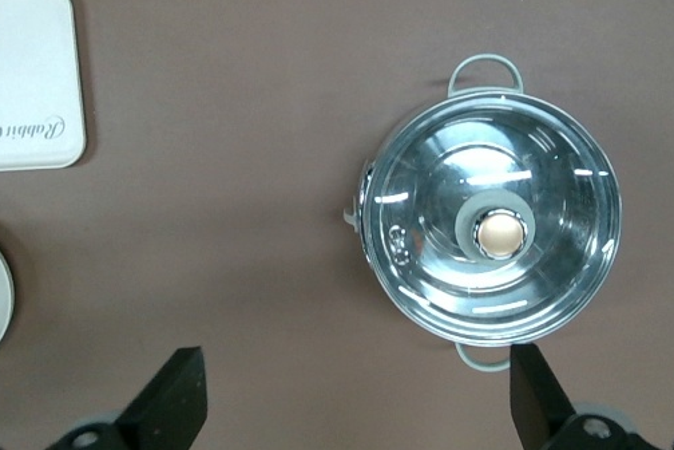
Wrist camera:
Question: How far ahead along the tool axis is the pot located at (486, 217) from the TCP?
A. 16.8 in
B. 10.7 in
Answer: B

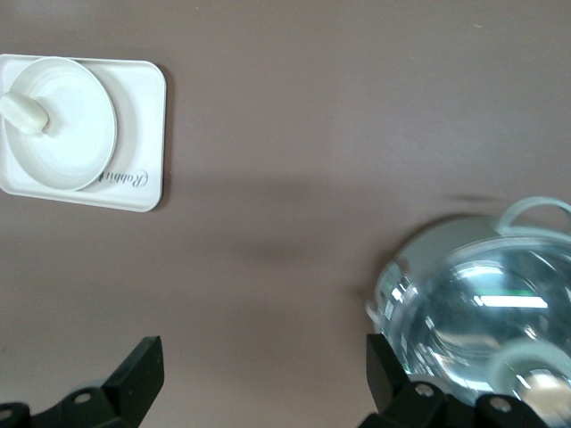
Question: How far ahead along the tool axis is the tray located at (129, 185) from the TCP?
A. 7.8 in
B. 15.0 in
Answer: B

